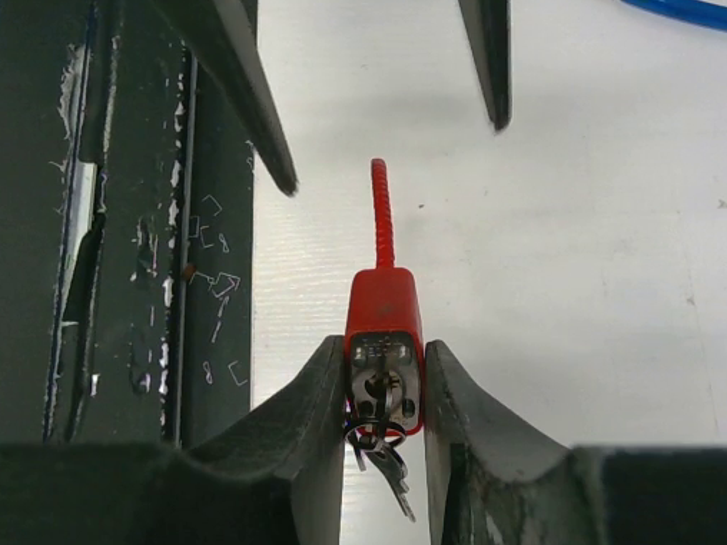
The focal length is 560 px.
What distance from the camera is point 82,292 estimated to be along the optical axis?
0.31 metres

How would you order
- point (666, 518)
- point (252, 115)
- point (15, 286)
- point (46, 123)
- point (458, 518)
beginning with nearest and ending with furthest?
point (666, 518)
point (458, 518)
point (252, 115)
point (15, 286)
point (46, 123)

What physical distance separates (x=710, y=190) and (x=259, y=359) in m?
0.27

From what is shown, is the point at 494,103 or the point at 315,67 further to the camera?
the point at 315,67

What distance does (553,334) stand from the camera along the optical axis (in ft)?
0.96

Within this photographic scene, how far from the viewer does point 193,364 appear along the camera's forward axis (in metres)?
0.32

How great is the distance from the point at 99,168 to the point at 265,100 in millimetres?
202

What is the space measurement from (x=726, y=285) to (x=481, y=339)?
0.14 metres

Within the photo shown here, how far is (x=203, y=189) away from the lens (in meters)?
0.34

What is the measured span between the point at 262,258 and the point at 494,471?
0.861 feet

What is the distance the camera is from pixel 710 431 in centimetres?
27.3

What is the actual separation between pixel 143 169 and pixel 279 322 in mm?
123

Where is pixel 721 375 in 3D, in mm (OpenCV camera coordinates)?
(186, 54, 279)

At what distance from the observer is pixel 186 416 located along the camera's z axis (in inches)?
12.20

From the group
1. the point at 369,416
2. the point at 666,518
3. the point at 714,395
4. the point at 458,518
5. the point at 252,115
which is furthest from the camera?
the point at 714,395

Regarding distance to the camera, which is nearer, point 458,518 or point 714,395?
point 458,518

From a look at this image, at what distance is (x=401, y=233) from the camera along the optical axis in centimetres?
31.2

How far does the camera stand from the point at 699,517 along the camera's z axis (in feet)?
0.10

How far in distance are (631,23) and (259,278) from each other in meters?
0.27

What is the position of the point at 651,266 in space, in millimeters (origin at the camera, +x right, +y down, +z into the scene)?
(157, -3, 297)

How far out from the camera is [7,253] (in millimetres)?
319

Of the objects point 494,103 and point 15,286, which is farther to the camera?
point 15,286

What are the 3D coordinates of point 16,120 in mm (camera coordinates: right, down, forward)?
(-206, -90, 341)
